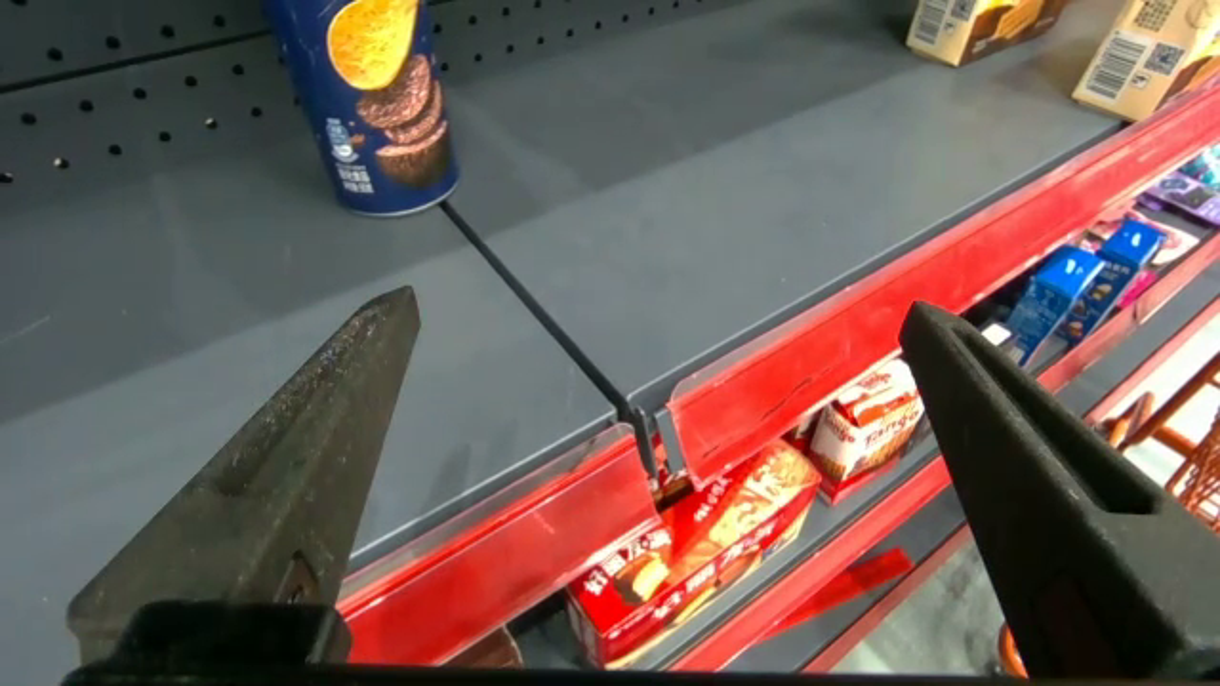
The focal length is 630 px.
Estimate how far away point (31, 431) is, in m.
0.214
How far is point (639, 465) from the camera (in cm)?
22.2
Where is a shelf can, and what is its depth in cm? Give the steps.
Location: (372, 105)
Edges: (307, 112), (440, 87)
Apparent span = sqrt((440 - 307)^2 + (112 - 87)^2) = 135 px
Actual span ≈ 5.7 cm
Distance = focal length * actual span / apparent span = 630 * 5.7 / 135 = 26.6 cm
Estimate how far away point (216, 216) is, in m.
0.303
